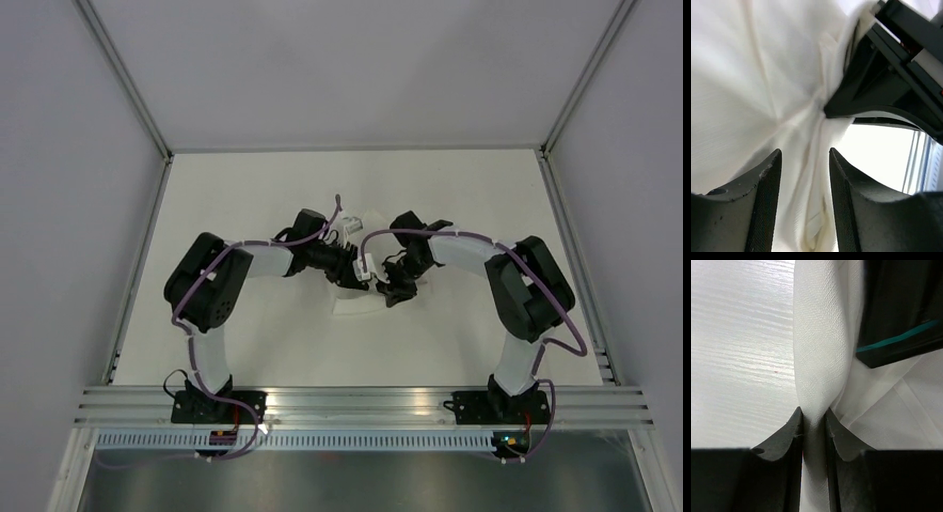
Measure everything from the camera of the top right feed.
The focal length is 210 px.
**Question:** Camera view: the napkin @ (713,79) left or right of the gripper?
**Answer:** Left.

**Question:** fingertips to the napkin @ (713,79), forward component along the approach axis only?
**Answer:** 0.031 meters.

